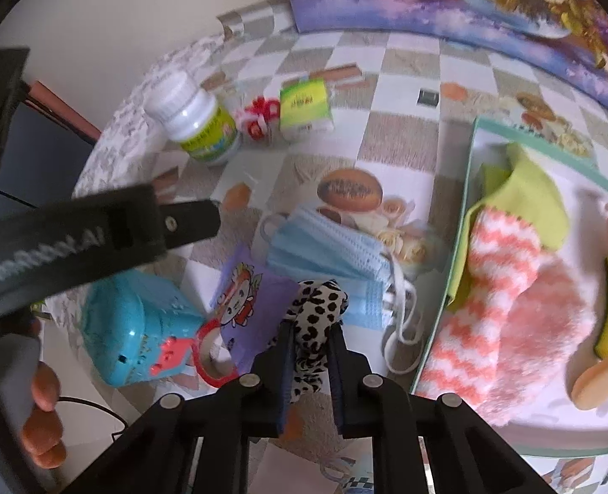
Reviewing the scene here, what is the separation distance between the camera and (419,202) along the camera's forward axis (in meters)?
0.18

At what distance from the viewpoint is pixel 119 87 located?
625mm

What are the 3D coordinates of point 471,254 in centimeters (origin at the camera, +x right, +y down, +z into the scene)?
(10.2, 0.3, 13.5)

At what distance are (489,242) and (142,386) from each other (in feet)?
1.13

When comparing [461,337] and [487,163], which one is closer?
[461,337]

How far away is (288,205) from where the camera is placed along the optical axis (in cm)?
21.8

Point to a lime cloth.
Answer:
[530, 193]

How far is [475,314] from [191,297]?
0.23 meters

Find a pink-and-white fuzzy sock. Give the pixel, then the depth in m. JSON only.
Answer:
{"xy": [492, 286], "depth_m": 0.119}

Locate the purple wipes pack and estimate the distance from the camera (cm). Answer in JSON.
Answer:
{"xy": [252, 307], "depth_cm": 14.7}

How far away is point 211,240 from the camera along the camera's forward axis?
234 millimetres

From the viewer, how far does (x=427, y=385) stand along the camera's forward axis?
12.7cm

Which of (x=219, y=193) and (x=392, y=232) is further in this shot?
(x=219, y=193)

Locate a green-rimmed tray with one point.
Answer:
(467, 202)

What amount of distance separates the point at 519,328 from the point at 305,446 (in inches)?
6.86

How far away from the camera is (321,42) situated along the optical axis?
279mm

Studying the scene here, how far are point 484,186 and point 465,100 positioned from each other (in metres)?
0.12

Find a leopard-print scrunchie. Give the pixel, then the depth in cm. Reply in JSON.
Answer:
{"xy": [317, 307], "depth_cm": 11.7}

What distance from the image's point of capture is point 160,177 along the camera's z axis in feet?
0.95

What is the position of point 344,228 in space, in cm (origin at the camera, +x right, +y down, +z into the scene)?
(2.8, -1.2, 17.4)

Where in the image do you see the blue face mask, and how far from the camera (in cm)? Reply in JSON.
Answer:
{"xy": [328, 256], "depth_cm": 17.3}

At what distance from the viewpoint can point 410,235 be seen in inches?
7.05

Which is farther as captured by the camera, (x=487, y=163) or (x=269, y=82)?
(x=269, y=82)
